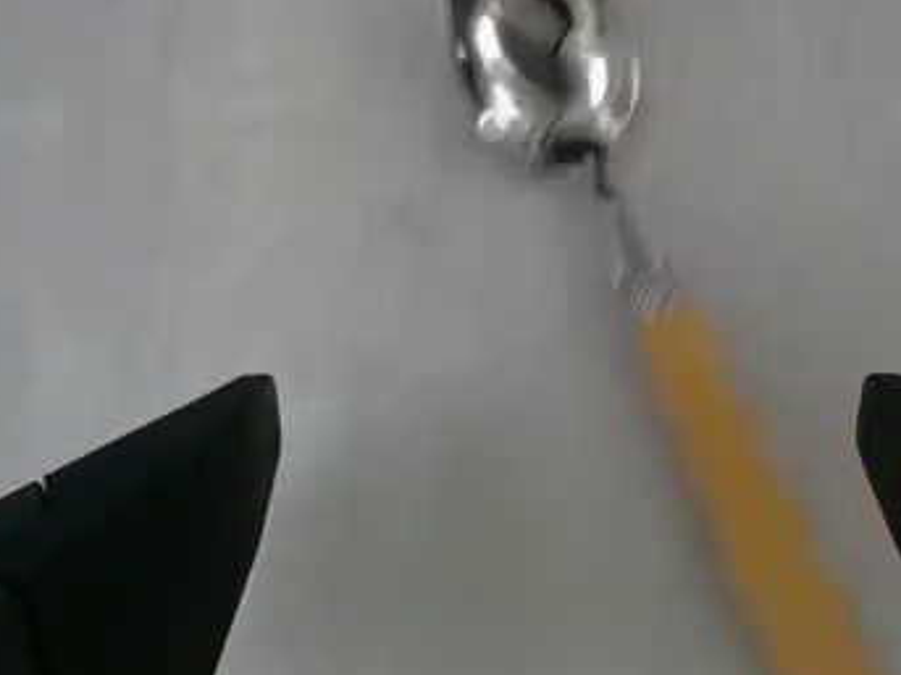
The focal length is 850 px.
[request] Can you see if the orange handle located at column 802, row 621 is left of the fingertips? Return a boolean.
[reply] False
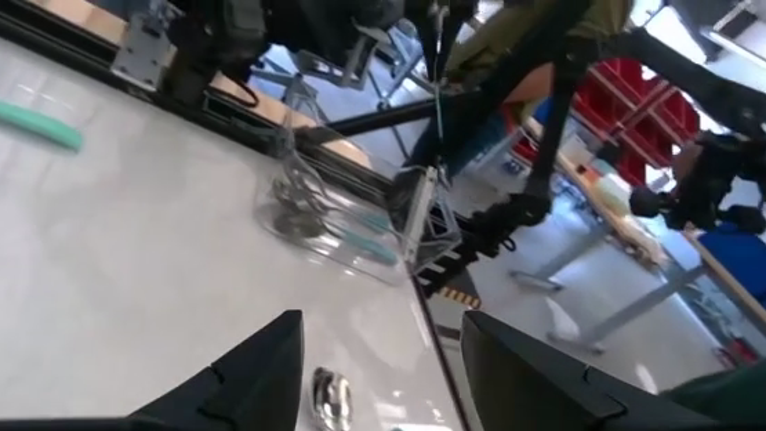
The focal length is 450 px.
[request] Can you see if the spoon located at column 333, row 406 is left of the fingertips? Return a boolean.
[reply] True
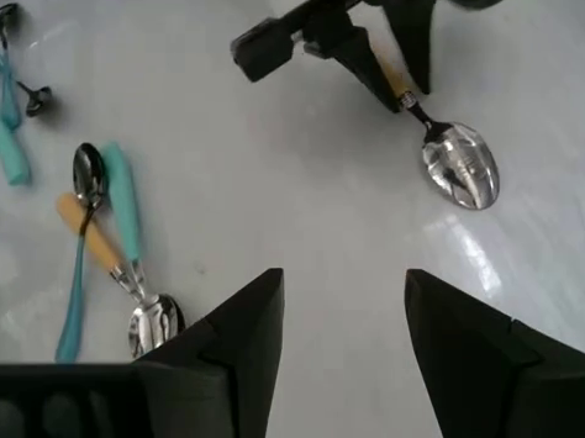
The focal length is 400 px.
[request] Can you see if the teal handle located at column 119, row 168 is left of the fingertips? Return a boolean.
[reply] True
